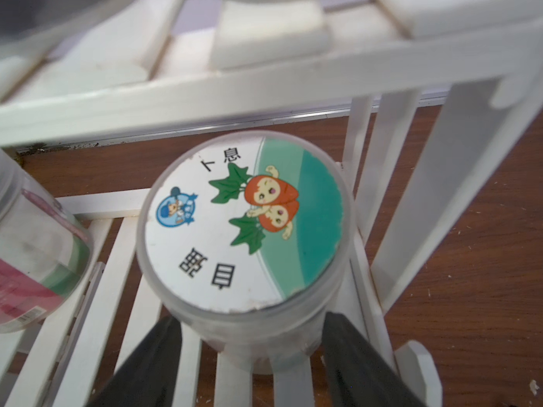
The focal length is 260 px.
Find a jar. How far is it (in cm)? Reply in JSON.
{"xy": [243, 241], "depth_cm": 9.8}
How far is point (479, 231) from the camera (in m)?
0.303
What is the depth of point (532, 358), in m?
0.225
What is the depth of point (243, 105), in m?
0.053
